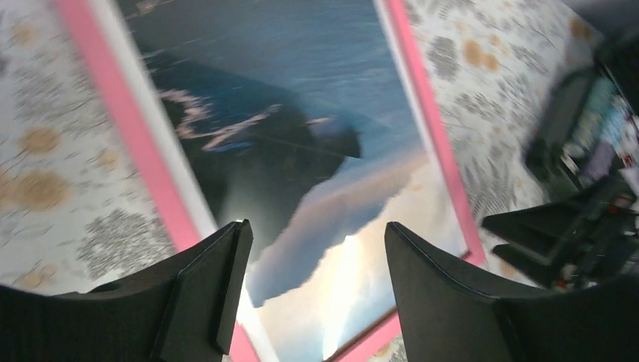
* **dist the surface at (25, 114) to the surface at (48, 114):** 0.014 m
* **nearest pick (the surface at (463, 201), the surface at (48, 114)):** the surface at (48, 114)
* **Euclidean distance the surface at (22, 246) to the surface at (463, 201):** 0.460 m
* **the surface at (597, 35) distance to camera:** 0.620 m
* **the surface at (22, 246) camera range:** 0.241 m
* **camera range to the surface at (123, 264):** 0.269 m
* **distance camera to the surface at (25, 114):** 0.243 m
